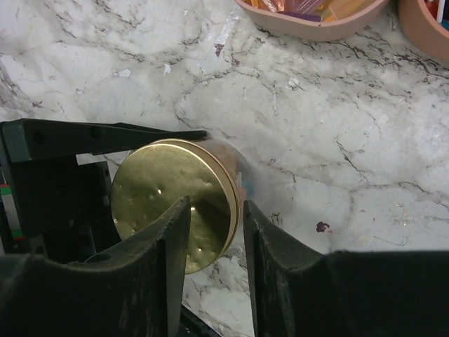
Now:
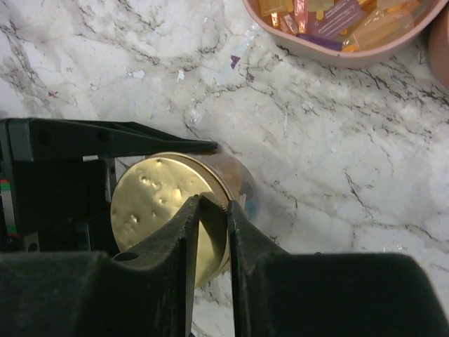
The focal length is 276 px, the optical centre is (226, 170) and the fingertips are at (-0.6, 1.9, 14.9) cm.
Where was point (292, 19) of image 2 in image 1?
[270, 1]
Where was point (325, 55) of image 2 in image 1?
[306, 28]
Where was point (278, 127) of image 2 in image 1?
[268, 107]
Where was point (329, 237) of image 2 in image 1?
[329, 206]
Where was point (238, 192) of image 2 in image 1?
[234, 171]
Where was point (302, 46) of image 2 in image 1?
[284, 21]
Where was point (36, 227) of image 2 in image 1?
[41, 229]
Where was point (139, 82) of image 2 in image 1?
[125, 81]
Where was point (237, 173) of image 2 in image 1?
[231, 155]
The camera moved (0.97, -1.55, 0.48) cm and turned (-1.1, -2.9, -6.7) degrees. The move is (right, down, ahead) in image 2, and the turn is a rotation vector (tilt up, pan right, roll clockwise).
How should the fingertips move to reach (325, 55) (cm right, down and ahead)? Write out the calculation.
In image 1: (306, 28)
Lens distortion: small
Corrected for the turn = (306, 28) rotated by (1.1, 2.9, 6.7) degrees = (339, 30)
Disparity in y = 30 − 55 = -25 px
Pixels from centre = 30 − 170 = -140 px
Depth = (focal length × move down − pixels from centre × move ahead) ÷ disparity = (276 × (-1.55) − (-140) × 0.48) ÷ (-25) = (-427.8 − (-67.2)) ÷ (-25) = -360.6 ÷ (-25) = 14.4 cm
Right of the camera = (x − centre x) × depth ÷ focal length = (325 − 226) × 14.4 ÷ 276 = 5.2 cm
Down from the camera = (y − centre y) × depth ÷ focal length = (55 − 170) × 14.4 ÷ 276 = -6.0 cm
From the fingertips = (right, down, depth) − fingertips = (5.2, -6.0, 14.4) − (-0.6, 1.9, 14.9) = (5.8, -7.9, -0.5) cm
Would the fingertips close on that exact spot? no
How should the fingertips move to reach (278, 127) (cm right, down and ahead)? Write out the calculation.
In image 1: (268, 107)
Lens distortion: small
Corrected for the turn = (268, 107) rotated by (1.1, 2.9, 6.7) degrees = (290, 107)
Disparity in y = 107 − 127 = -20 px
Pixels from centre = 107 − 170 = -63 px
Depth = (focal length × move down − pixels from centre × move ahead) ÷ disparity = (276 × (-1.55) − (-63) × 0.48) ÷ (-20) = (-427.8 − (-30.24)) ÷ (-20) = -397.56 ÷ (-20) = 19.9 cm
Right of the camera = (x − centre x) × depth ÷ focal length = (278 − 226) × 19.9 ÷ 276 = 3.7 cm
Down from the camera = (y − centre y) × depth ÷ focal length = (127 − 170) × 19.9 ÷ 276 = -3.1 cm
From the fingertips = (right, down, depth) − fingertips = (3.7, -3.1, 19.9) − (-0.6, 1.9, 14.9) = (4.3, -5.0, 5.0) cm
Would the fingertips close on that exact spot? no
